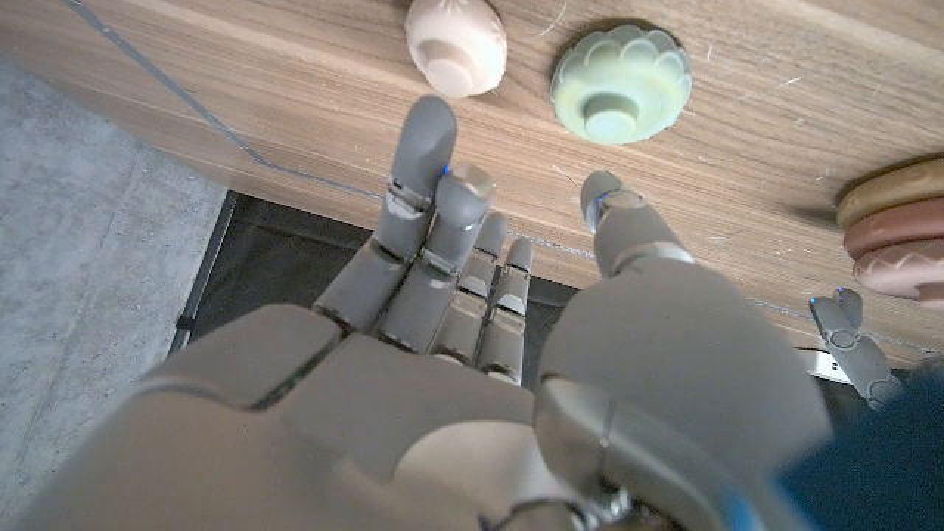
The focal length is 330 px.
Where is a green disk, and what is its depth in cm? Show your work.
Pixel: (620, 77)
Edges: (610, 30), (632, 141)
Size in the image = sqrt((632 - 610)**2 + (141 - 30)**2) = 113 px
Physical size ~ 5.0 cm
Distance = focal length * physical size / size in the image = 330 * 5.0 / 113 = 14.6 cm
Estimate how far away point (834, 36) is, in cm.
12.6
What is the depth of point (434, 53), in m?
0.153
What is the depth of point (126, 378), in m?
0.591
